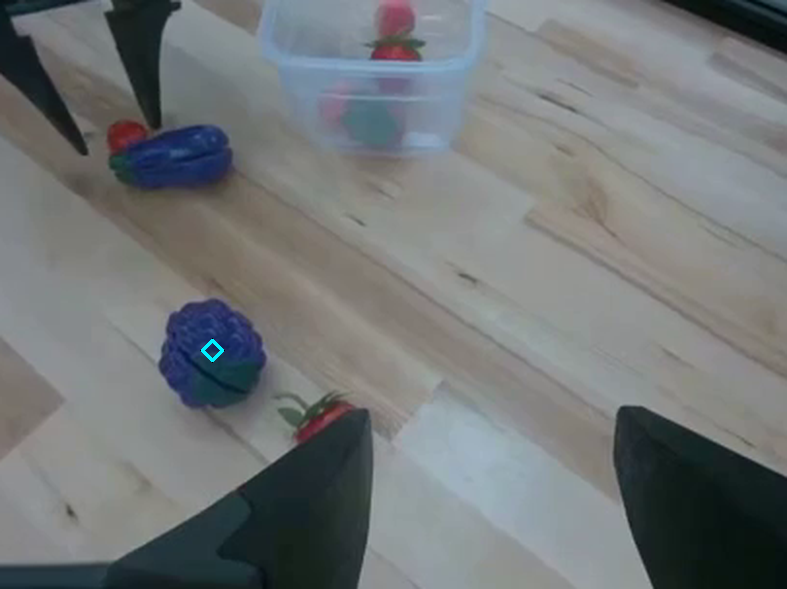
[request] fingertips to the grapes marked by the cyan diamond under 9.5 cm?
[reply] no
